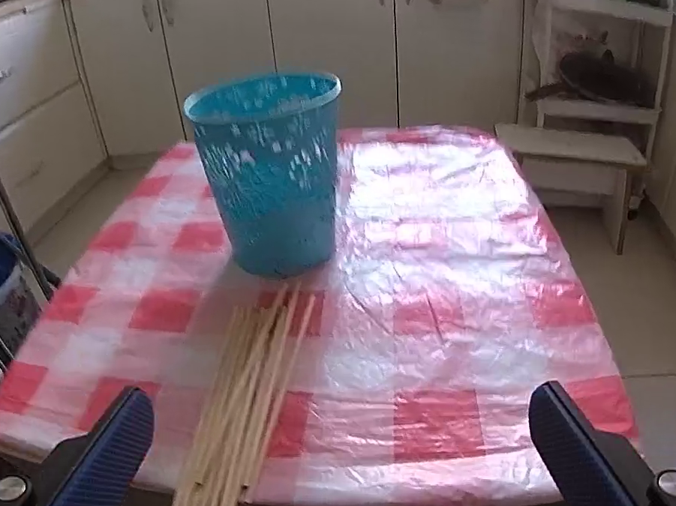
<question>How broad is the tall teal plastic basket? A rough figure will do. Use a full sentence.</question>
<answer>In reality, the tall teal plastic basket is 11 centimeters wide.</answer>
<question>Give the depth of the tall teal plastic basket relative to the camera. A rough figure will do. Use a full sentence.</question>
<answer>Seen from the camera, the tall teal plastic basket lies at a depth of 32 centimeters.</answer>
